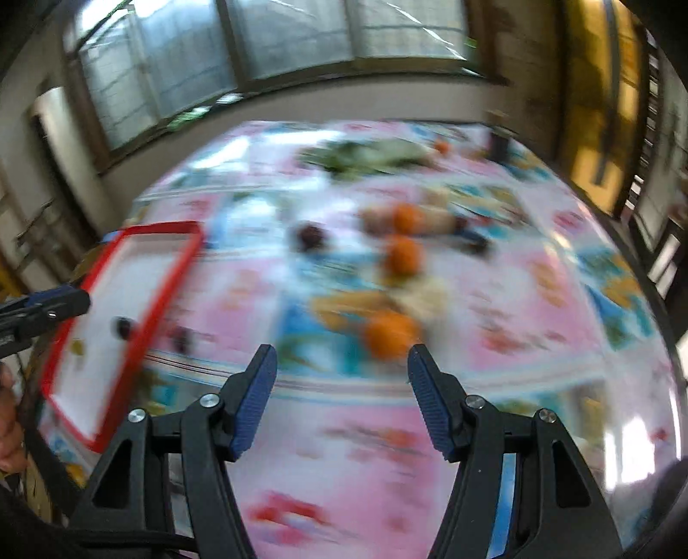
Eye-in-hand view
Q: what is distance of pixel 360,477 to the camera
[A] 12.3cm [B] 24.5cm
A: A
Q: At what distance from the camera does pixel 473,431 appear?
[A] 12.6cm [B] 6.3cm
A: B
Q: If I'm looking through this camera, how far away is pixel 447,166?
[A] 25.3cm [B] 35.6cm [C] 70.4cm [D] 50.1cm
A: B
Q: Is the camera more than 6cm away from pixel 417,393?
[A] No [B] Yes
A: B
